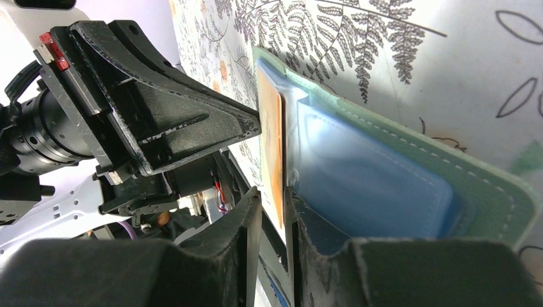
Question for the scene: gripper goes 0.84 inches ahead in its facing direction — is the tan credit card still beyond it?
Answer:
Yep.
